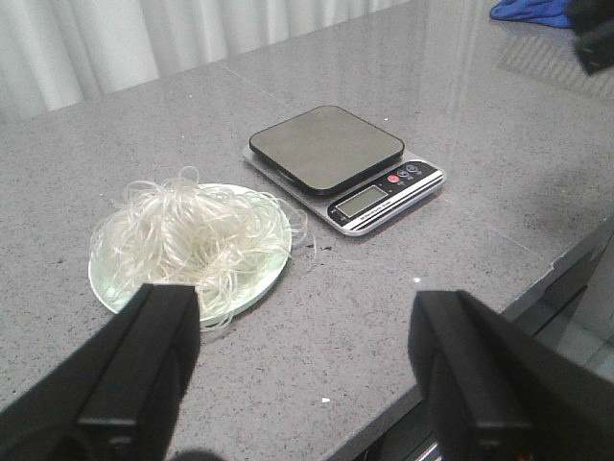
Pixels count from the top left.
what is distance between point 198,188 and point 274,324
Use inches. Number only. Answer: 5.0
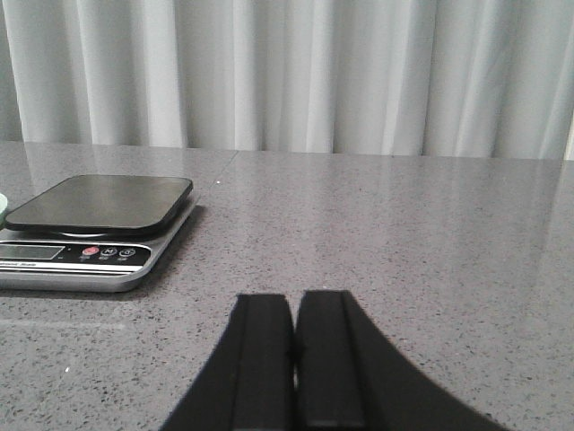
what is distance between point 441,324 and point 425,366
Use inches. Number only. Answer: 2.0
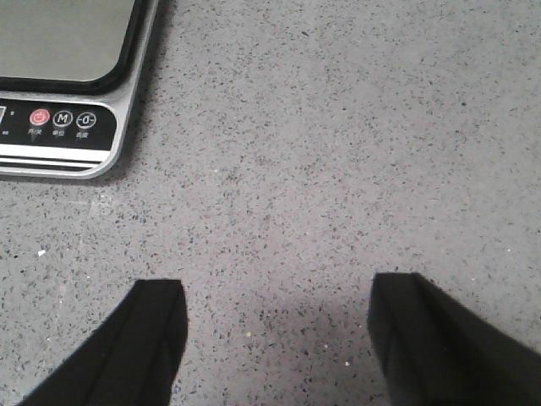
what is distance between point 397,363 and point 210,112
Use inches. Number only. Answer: 9.2
